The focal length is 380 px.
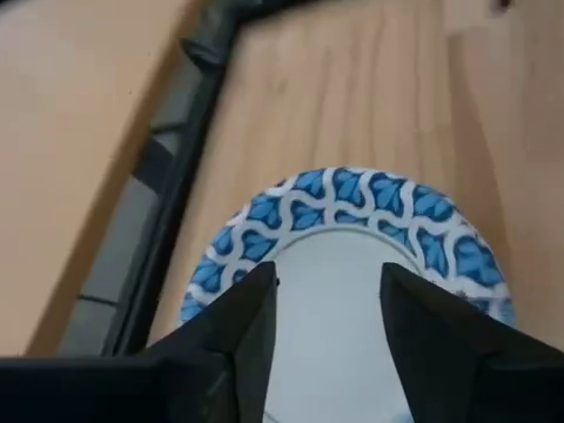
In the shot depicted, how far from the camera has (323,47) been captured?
15.55 inches

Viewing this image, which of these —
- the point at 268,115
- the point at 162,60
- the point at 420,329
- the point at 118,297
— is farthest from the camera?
the point at 162,60

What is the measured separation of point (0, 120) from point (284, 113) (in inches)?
19.09

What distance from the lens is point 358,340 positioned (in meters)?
0.232

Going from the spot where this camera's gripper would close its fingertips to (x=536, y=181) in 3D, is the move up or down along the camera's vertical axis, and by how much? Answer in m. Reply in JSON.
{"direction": "up", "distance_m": 0.039}

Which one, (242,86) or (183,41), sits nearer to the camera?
(242,86)

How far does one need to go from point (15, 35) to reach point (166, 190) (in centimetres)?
67.0

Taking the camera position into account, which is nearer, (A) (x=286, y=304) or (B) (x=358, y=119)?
(A) (x=286, y=304)

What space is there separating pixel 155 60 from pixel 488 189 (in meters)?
0.404

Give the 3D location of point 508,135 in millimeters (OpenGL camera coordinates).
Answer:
(159, 53, -258)

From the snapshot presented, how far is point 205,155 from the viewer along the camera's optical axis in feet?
1.307

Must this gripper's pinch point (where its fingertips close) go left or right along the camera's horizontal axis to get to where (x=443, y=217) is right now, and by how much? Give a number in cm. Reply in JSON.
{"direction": "right", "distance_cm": 7.2}

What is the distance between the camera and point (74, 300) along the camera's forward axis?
358 mm

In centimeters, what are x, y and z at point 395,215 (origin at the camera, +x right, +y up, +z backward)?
(7.0, -0.3, -23.0)

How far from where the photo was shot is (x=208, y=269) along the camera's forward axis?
0.828 feet

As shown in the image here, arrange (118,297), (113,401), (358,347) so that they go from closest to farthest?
(113,401), (358,347), (118,297)

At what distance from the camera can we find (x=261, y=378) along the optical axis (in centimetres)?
8.3

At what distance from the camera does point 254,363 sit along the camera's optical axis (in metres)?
0.073

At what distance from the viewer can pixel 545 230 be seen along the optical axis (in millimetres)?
218

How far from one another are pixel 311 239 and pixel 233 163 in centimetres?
14.4

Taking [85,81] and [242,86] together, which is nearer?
[242,86]

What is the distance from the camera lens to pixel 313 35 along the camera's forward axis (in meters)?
0.412

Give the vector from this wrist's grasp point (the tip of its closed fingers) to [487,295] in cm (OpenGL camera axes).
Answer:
(8.0, -1.9, -6.3)

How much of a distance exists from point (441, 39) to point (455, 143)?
4.60 inches

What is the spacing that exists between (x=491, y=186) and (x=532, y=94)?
0.081 metres

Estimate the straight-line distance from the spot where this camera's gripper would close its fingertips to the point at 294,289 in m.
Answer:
0.155

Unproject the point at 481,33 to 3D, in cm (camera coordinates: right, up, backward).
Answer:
(16.8, 15.0, -31.0)
